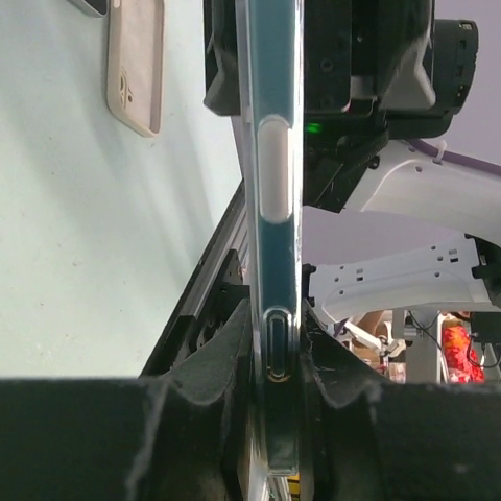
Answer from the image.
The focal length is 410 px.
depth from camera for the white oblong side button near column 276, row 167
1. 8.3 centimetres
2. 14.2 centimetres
1
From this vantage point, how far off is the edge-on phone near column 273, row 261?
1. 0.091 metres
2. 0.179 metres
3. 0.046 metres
1
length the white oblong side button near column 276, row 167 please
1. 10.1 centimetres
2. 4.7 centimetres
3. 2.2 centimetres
3
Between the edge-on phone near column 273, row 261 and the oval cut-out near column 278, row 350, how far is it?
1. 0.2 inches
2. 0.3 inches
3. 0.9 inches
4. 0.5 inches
3
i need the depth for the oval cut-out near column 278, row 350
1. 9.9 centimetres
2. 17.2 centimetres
1
